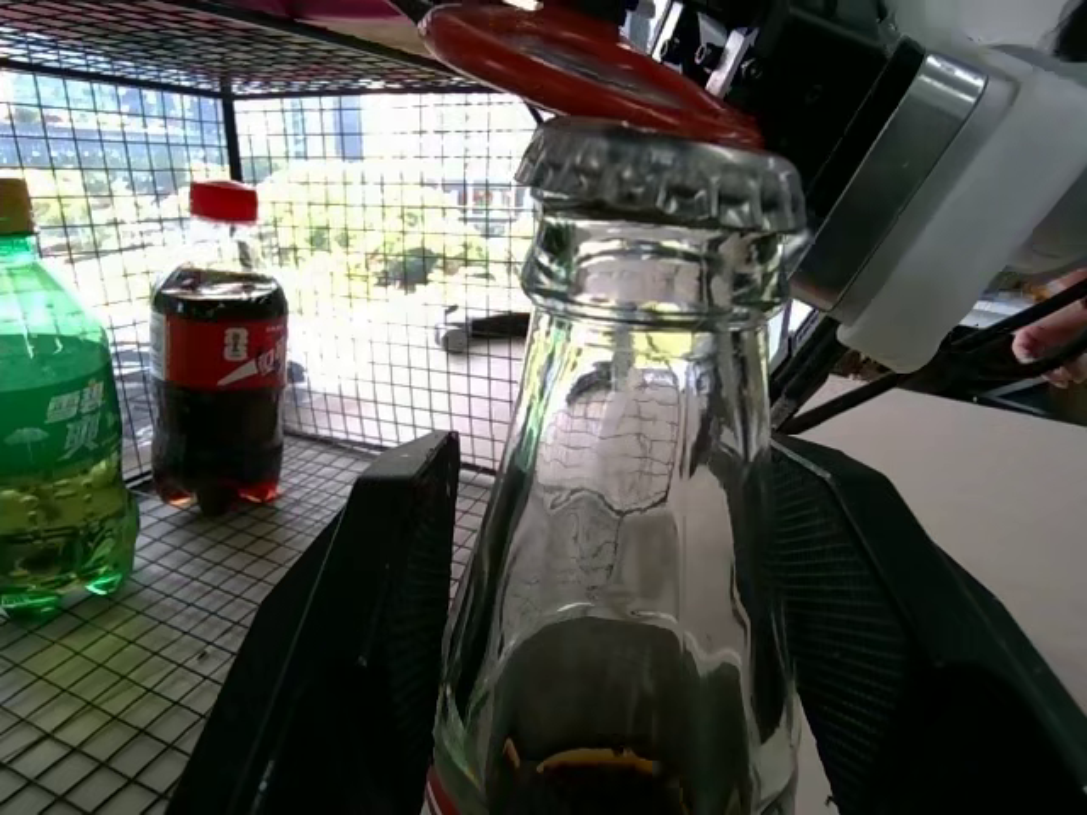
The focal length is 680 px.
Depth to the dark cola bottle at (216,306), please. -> Around 11.6 inches
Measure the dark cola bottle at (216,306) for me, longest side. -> Around 5.9 inches
